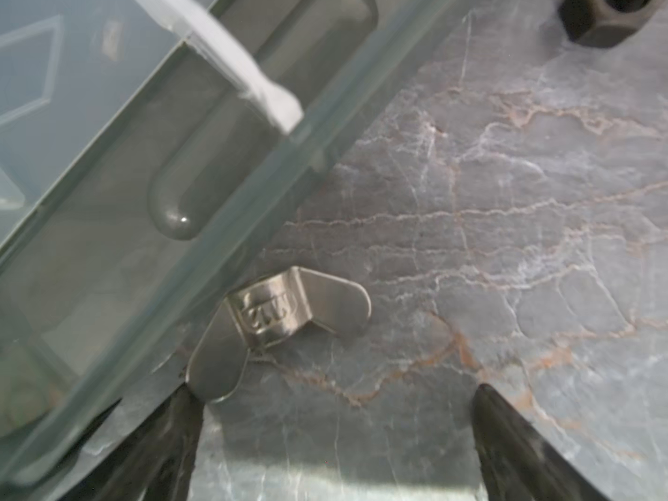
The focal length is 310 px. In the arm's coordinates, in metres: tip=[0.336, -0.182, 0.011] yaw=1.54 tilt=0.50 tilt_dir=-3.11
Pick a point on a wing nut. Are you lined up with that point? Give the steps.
Wing nut: pixel (280, 321)
Spot straight below the gripper: (334, 389)
Offset right in the image ≈ -0.015 m
Offset up in the image ≈ 0.024 m
Image right, in the arm's axes = (cos(yaw), sin(yaw)) = (cos(1.54), sin(1.54)) = (0.031, 1.000)
Image up, in the arm's axes = (-sin(yaw), cos(yaw)) = (-1.000, 0.031)
Move = offset right × image right + offset up × image up = -0.015 × (0.031, 1.000) + 0.024 × (-1.000, 0.031) = (-0.024, -0.014) m
Goal = tip + move = (0.336, -0.182) + (-0.024, -0.014) = (0.312, -0.196) m
Distance to move = √((-0.024)² + (-0.014)²) = 0.028 m
Lined up (within 0.02 m)? 0.028 ≥ 0.02, so no
